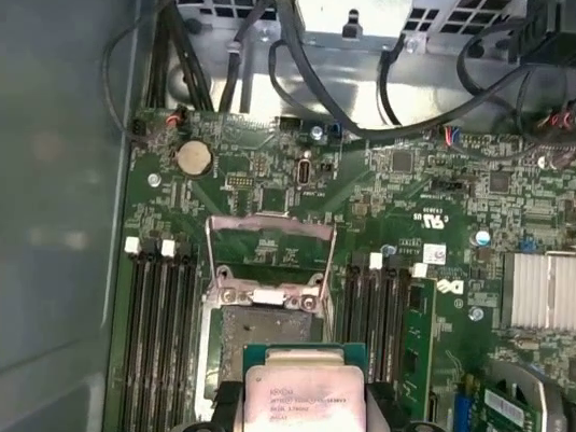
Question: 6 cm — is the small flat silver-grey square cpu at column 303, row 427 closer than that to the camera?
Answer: No.

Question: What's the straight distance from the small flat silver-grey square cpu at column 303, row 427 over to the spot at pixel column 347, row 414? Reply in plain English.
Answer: Straight line: 1.6 cm.

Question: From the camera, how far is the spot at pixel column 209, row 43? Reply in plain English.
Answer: Around 28.1 cm.

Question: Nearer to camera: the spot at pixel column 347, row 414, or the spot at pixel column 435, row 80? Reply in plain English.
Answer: It's the spot at pixel column 347, row 414.

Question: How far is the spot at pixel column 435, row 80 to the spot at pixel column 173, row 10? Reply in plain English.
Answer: About 16.9 cm apart.

